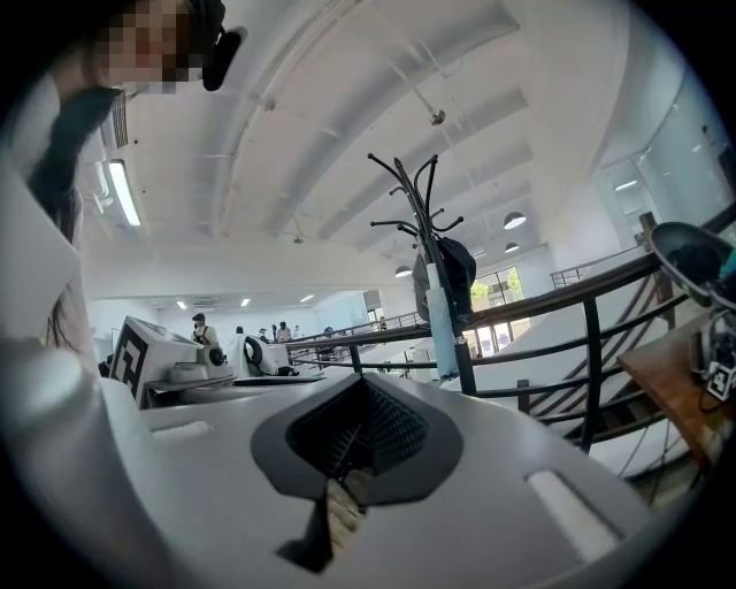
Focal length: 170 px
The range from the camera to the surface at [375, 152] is 245.2 cm.
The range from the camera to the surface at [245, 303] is 454.7 cm.
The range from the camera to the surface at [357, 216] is 404.4 cm.
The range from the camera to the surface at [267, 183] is 241.2 cm.
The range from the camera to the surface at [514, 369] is 164.1 cm.
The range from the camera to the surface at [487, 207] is 394.1 cm.
